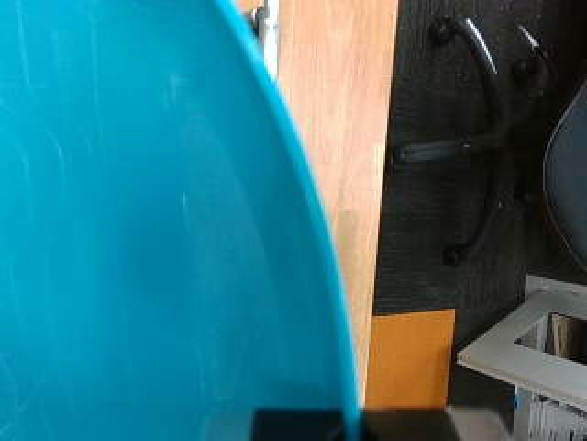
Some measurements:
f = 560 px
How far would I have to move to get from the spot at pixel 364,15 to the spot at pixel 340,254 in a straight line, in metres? 0.15
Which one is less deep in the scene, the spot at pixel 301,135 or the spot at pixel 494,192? spot at pixel 301,135
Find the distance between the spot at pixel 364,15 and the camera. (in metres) 0.35
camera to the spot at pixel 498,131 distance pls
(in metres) 1.38
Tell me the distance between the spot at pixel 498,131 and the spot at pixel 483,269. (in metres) 0.43
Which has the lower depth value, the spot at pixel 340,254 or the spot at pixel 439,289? spot at pixel 340,254
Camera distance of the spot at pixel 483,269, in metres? 1.62
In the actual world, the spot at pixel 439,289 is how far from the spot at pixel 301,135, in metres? 1.27
